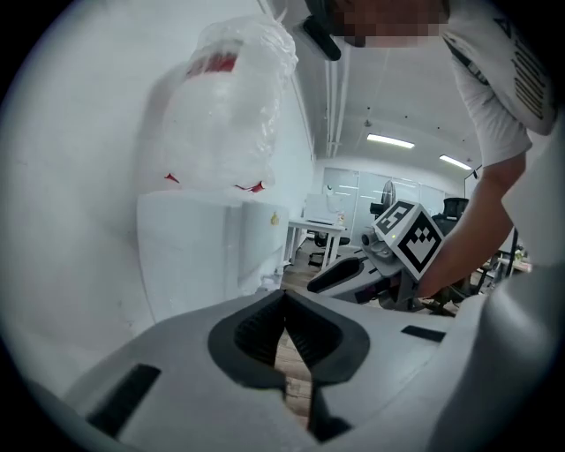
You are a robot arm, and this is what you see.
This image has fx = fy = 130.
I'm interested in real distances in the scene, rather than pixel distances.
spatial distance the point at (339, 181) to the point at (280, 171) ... 3.4 m.
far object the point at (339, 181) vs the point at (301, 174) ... The point at (339, 181).
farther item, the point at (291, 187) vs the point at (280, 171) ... The point at (291, 187).
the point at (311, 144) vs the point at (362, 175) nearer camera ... The point at (311, 144).
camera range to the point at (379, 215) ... 1.6 m.
